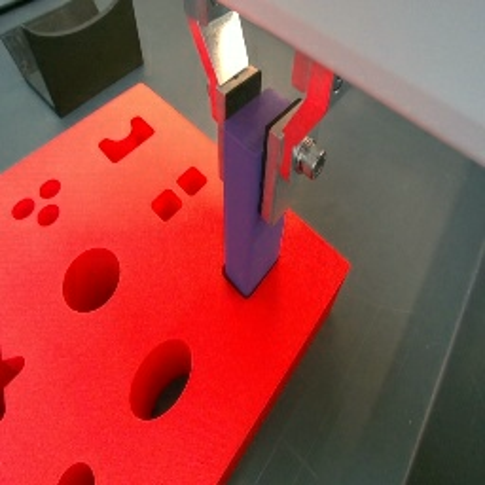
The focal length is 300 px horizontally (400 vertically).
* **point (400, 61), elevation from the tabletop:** 18 centimetres
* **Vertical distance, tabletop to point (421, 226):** 0 centimetres
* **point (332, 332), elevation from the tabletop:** 0 centimetres
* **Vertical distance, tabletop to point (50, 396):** 5 centimetres
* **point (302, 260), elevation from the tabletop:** 5 centimetres
